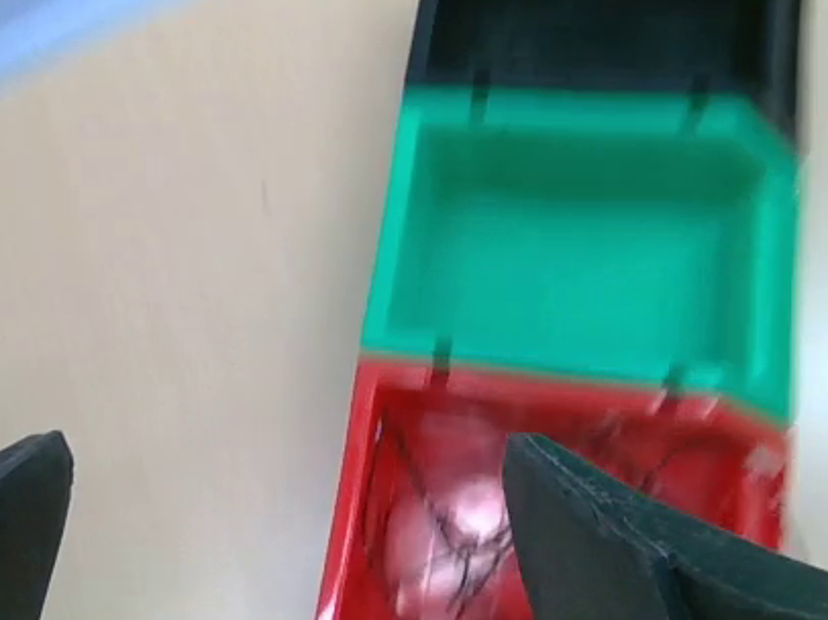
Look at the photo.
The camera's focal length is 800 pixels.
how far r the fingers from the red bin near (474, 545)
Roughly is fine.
Roughly 10 inches.
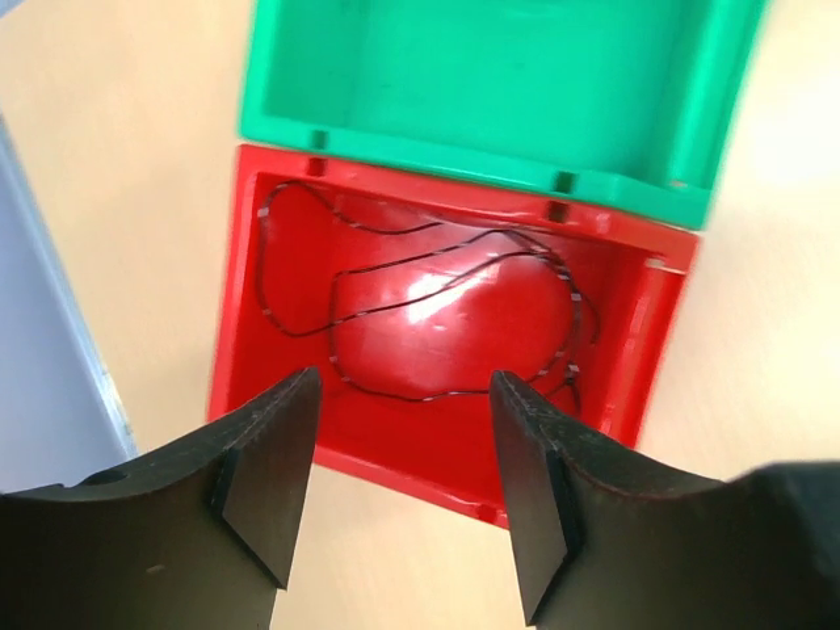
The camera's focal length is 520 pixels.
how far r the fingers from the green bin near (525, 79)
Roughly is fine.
Roughly 6 inches.
